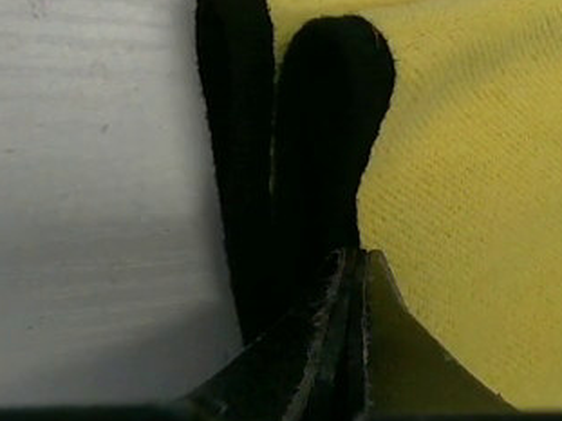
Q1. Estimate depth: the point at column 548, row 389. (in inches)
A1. about 6.7 in

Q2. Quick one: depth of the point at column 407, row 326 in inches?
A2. about 4.0 in

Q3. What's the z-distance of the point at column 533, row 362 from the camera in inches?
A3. about 6.7 in

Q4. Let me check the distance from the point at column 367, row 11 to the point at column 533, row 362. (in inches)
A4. about 3.7 in

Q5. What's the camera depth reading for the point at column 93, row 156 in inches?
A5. about 5.5 in

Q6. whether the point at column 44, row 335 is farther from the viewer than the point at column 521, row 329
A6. no

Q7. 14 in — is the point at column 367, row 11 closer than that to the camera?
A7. yes

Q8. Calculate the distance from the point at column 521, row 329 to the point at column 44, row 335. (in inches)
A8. about 4.1 in

